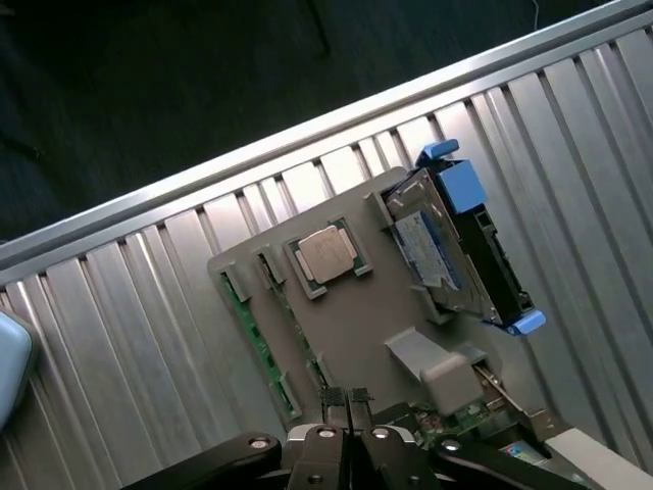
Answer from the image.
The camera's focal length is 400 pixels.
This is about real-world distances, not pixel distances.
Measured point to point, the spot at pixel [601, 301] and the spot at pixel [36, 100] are 1.497 meters apart.
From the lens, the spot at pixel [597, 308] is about 0.390 meters away.
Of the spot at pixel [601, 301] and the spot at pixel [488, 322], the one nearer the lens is the spot at pixel [488, 322].
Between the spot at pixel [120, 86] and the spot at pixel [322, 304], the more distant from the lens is the spot at pixel [120, 86].
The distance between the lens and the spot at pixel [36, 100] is 1.206 meters.
